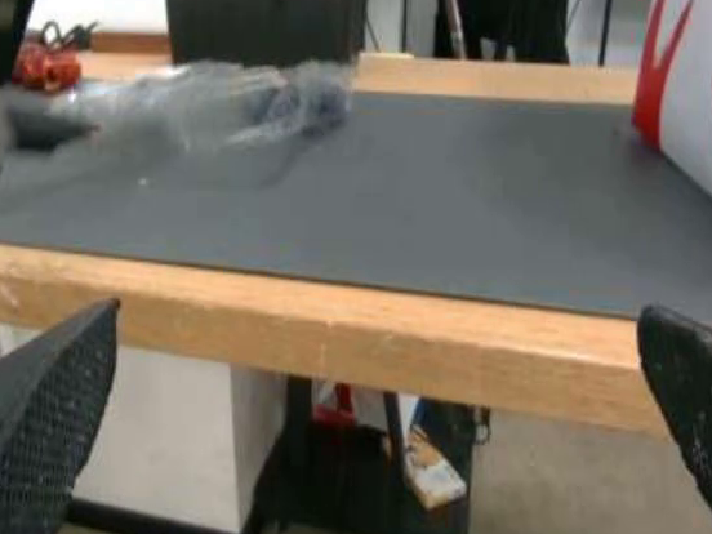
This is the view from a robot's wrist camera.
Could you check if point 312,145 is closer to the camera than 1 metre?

yes

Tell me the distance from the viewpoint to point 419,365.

about 0.248 metres

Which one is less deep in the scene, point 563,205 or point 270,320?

point 270,320

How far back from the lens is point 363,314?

about 0.258 metres

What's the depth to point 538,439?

about 1.560 metres

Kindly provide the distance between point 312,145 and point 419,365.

about 0.252 metres

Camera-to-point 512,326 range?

about 0.250 metres

